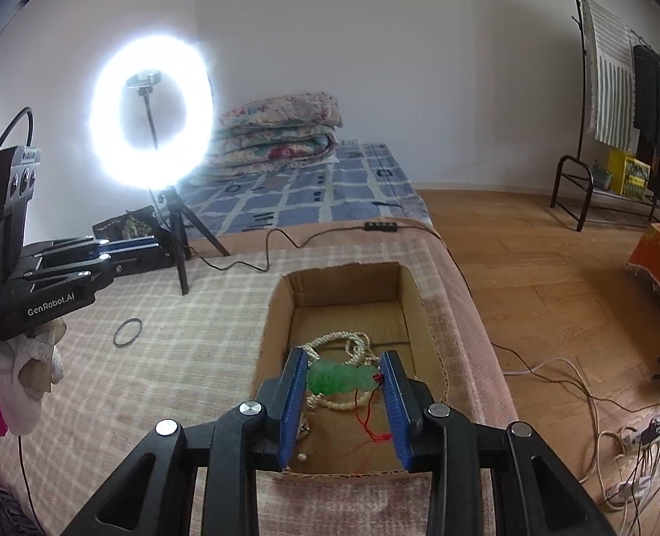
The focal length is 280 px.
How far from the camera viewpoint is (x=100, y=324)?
1.405 feet

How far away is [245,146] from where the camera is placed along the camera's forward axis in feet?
3.588

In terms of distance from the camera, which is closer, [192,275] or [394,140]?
[192,275]

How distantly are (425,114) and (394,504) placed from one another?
66.76 inches

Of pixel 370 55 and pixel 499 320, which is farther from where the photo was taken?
pixel 370 55

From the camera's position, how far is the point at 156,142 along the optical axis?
38.0 cm

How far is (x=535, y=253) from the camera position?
1001mm

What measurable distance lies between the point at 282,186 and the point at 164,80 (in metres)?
0.671

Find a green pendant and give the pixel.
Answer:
[339,376]

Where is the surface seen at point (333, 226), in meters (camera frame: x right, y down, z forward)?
(0.007, -0.091, 0.615)

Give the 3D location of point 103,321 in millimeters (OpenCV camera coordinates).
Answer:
(-471, 103, 437)

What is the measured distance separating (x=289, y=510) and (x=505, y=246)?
4.076 feet

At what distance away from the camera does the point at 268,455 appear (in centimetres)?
6.0

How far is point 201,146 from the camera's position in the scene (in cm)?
38.1

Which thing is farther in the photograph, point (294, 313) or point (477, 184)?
point (477, 184)

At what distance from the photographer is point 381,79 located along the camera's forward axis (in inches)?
50.62

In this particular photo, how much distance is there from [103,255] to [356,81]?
1571 mm

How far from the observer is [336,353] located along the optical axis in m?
0.331

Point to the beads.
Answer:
[338,345]
